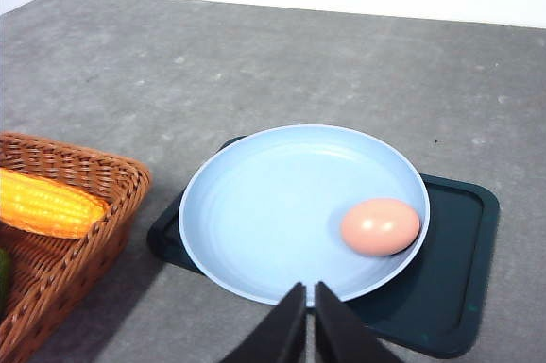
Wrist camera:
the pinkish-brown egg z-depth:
0.302 m
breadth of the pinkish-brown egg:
0.057 m
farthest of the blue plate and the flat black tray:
The blue plate
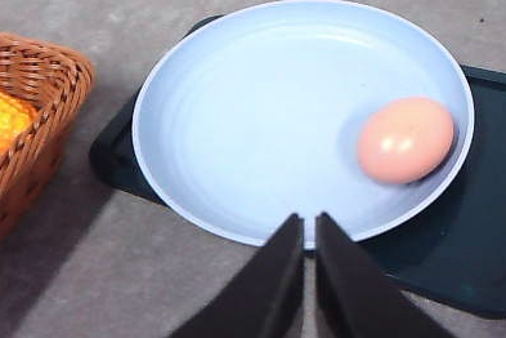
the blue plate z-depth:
0.365 m
